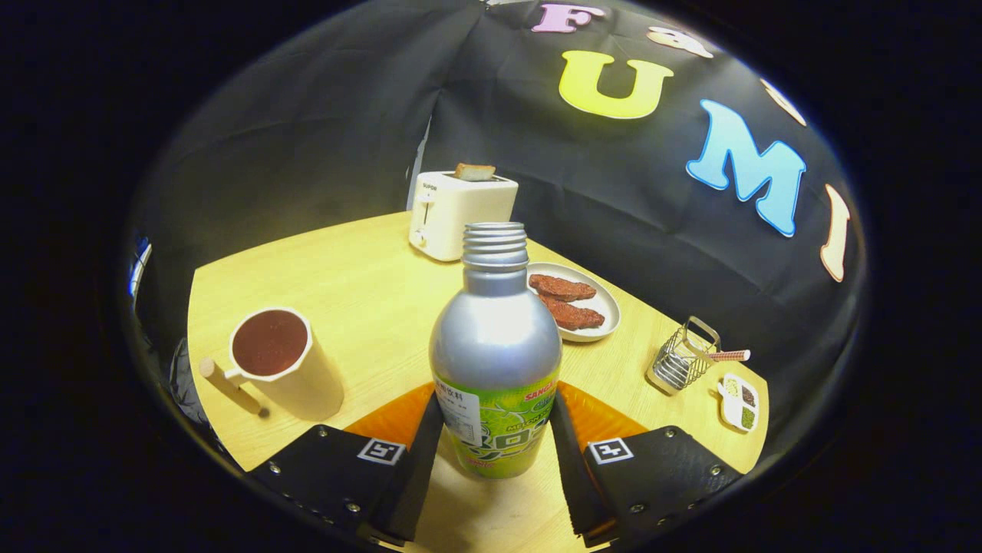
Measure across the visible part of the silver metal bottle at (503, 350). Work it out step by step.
True size ≈ 5.6 cm
Endpoints: (430, 350), (561, 350)
Size in the image = 561 − 430 = 131 px
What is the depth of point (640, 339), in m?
0.362
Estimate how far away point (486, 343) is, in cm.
9.2
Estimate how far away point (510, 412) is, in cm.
9.7
